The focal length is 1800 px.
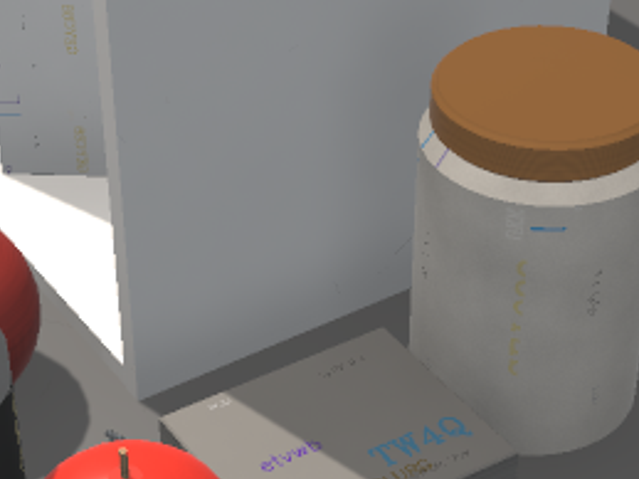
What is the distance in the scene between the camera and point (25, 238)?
708 millimetres

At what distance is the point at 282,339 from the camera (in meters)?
0.670

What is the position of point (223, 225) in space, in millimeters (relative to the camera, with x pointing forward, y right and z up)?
(624, -33, 5)

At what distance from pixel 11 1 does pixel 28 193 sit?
0.270 ft

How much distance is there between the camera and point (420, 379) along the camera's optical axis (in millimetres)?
608

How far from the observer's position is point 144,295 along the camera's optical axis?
619 millimetres

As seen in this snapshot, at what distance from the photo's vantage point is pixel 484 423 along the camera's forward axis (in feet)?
1.935

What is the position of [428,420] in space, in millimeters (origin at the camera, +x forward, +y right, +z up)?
(591, 35, -59)

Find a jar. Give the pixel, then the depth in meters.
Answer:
(539,230), 0.558 meters

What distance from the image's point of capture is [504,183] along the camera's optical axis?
1.825 feet

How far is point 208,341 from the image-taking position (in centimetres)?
64.8

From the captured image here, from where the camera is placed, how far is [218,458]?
575 mm
